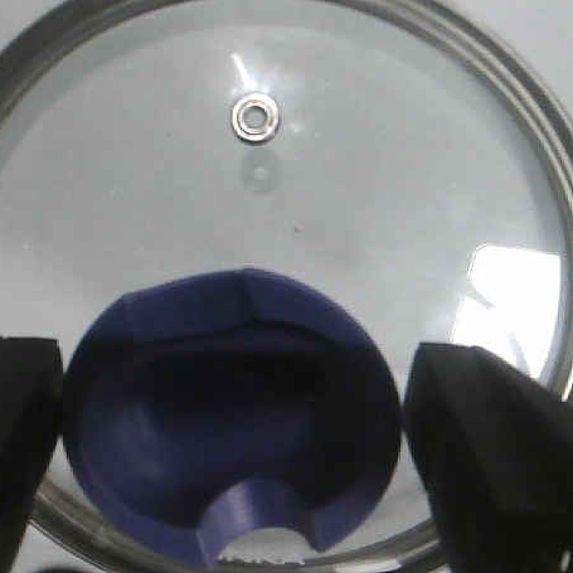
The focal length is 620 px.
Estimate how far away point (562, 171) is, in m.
0.148
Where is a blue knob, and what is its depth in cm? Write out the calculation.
Position in the image: (234, 409)
Edges: (210, 274), (247, 533)
Span in the image = √((247 − 210)² + (533 − 274)²) = 262 px
Actual span ≈ 5.0 cm
Distance = focal length × actual span / span in the image = 620 × 5.0 / 262 = 11.8 cm
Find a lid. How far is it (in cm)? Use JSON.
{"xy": [260, 209], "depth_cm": 15.9}
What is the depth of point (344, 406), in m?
0.111
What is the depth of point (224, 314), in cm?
10.8
